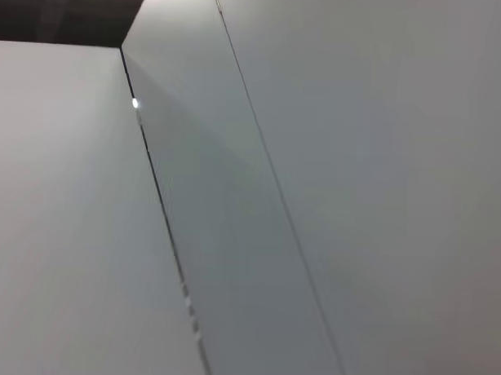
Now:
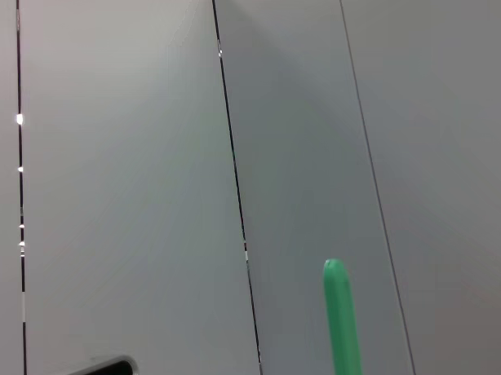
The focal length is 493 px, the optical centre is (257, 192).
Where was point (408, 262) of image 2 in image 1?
[332, 305]
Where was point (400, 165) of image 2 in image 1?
[312, 219]
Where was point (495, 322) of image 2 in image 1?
[409, 352]
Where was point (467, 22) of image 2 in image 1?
[347, 95]
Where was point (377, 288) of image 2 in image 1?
[310, 333]
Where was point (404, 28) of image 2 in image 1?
[297, 100]
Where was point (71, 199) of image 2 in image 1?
[5, 288]
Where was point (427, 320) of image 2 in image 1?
[355, 357]
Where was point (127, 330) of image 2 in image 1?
out of view
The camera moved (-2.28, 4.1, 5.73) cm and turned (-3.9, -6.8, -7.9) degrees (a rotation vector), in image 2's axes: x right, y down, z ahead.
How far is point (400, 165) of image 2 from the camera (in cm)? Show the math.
In image 1: (312, 219)
Lens distortion: small
With the camera's turn undone = (312, 219) rotated by (3.9, 6.8, 7.9) degrees = (370, 197)
Disparity in y = 197 - 165 = 32 px
Pixels from centre = 197 - 192 = 5 px
Depth = (focal length * move down - pixels from centre * move ahead) / disparity = (493 * 4.1 - 5 * 5.73) / 32 = (2021.3 - 28.65) / 32 = 1992.65 / 32 = 62.3 cm
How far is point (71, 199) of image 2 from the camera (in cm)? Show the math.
In image 1: (5, 288)
Lens distortion: small
With the camera's turn undone = (5, 288) rotated by (3.9, 6.8, 7.9) degrees = (69, 220)
Disparity in y = 220 - 199 = 21 px
Pixels from centre = 220 - 192 = 28 px
Depth = (focal length * move down - pixels from centre * move ahead) / disparity = (493 * 4.1 - 28 * 5.73) / 21 = (2021.3 - 160.44) / 21 = 1860.86 / 21 = 88.6 cm
